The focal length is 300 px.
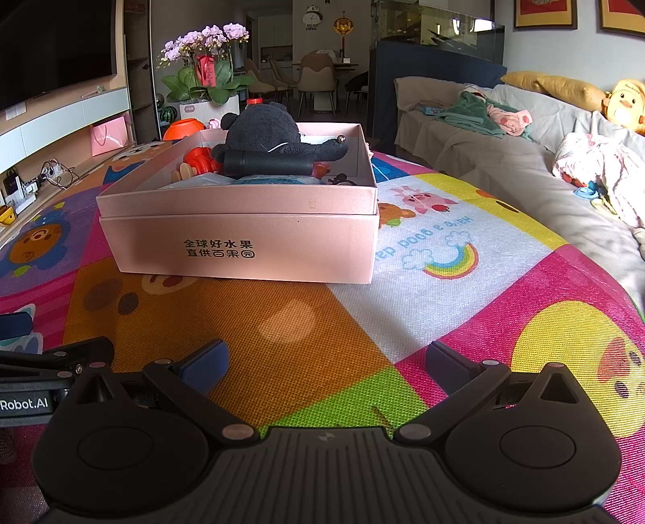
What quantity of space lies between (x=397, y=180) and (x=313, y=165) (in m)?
0.137

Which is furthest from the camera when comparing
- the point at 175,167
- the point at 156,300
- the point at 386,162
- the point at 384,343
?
the point at 386,162

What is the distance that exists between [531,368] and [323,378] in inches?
4.78

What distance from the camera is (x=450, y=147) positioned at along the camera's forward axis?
3.211 ft

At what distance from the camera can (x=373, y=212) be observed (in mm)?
166

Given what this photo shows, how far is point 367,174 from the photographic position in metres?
0.193

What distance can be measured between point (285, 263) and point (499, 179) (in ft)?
2.463

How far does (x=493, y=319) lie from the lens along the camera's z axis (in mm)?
170

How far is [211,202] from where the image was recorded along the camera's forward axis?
0.165 m

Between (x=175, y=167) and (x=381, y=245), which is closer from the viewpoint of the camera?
(x=381, y=245)

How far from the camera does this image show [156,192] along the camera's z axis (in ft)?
0.533

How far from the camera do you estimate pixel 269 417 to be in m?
0.125

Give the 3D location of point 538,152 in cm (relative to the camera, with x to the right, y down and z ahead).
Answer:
(87.4, -49.5, 94.1)

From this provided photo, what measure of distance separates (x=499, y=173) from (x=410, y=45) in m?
1.457

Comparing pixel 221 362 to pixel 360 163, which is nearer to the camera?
pixel 221 362

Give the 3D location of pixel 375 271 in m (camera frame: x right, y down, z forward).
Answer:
(0.034, -0.001, 0.209)

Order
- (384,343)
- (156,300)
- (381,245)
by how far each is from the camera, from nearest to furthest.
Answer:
(384,343)
(156,300)
(381,245)

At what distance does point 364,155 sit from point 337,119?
3.531m

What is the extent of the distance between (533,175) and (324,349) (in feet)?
2.866

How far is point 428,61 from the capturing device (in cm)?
155.8

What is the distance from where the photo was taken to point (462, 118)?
3.677 feet

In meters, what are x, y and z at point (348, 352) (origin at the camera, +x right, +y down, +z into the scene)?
(0.012, 0.043, 0.157)

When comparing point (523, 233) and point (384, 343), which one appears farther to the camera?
point (523, 233)
